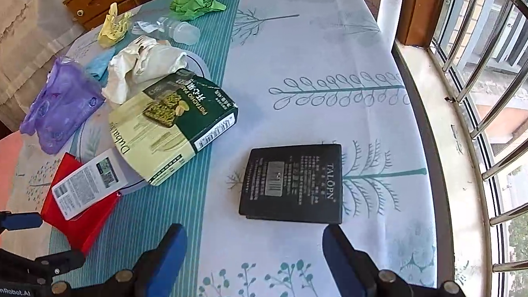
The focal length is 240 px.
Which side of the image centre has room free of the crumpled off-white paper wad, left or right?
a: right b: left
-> a
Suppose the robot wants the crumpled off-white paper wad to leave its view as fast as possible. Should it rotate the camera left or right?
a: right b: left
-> a
